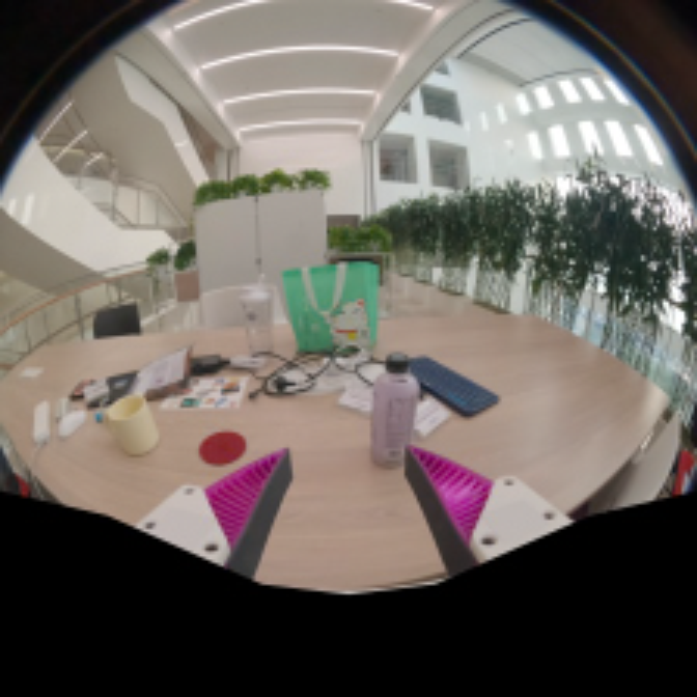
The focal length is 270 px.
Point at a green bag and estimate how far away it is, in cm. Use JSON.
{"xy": [325, 309], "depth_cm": 76.2}
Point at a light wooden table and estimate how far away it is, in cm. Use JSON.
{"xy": [530, 390], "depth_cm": 56.3}
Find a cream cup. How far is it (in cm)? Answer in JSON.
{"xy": [132, 424], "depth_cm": 33.9}
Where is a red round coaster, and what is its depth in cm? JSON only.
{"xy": [222, 449], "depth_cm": 41.0}
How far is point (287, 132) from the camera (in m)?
5.715
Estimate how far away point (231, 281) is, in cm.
286.5
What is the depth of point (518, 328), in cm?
106.0
